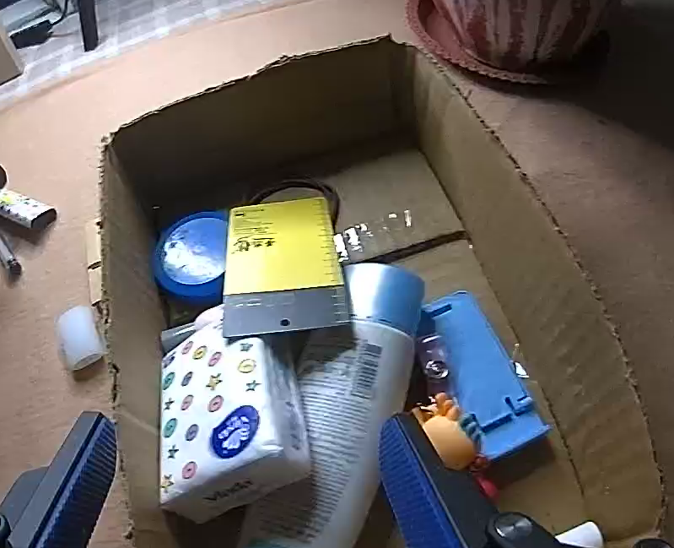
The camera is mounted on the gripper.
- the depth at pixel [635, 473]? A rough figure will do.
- around 15 centimeters
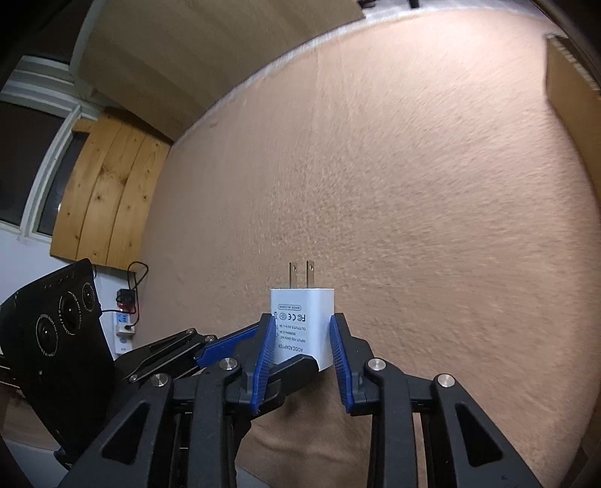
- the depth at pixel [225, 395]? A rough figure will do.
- around 7 centimeters
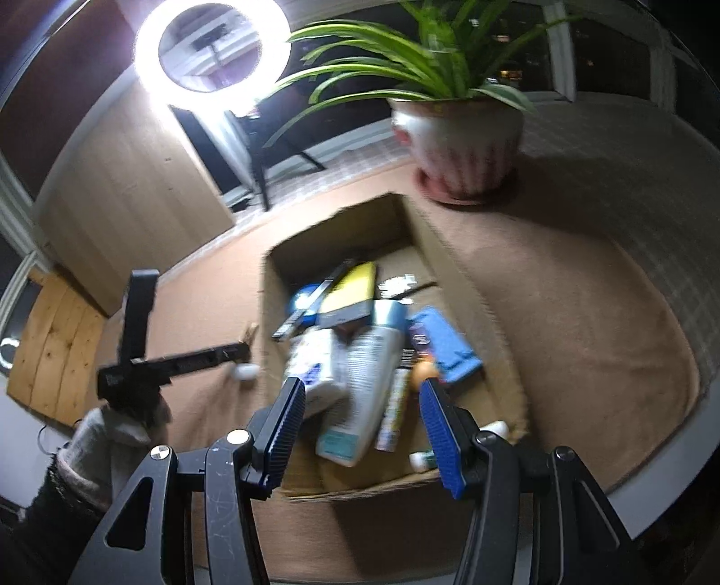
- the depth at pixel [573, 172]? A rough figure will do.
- around 30 centimeters
